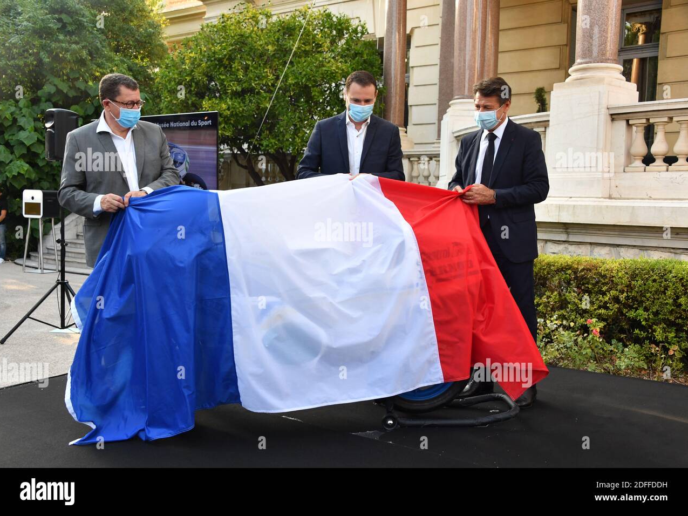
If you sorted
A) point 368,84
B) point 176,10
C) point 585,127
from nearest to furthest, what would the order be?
point 368,84 → point 585,127 → point 176,10

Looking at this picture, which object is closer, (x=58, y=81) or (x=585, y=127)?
(x=585, y=127)

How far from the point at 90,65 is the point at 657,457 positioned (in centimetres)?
1472

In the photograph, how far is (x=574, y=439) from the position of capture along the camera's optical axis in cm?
375

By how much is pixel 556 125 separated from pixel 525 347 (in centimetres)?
469

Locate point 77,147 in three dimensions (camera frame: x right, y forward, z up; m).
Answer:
(-1.85, 4.16, 0.77)

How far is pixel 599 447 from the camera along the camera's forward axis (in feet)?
11.9

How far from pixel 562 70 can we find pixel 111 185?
12.0m

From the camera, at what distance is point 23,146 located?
13.7m

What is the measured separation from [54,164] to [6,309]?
7118 mm

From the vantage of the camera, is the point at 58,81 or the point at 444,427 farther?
the point at 58,81

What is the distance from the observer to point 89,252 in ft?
13.8

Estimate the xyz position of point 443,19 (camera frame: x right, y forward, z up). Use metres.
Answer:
(2.13, 12.78, 5.10)

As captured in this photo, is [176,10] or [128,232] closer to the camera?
[128,232]

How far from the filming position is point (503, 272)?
4415mm

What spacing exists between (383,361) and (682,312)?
324 cm

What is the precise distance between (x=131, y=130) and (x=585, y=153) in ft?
17.7

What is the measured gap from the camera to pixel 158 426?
3455mm

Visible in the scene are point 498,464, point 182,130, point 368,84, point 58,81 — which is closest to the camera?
point 498,464

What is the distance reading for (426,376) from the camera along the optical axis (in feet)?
12.1

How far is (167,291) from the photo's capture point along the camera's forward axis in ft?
11.4

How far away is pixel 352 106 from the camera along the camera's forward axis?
4527 millimetres

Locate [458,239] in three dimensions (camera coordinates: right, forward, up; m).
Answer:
(0.75, 3.90, 0.12)
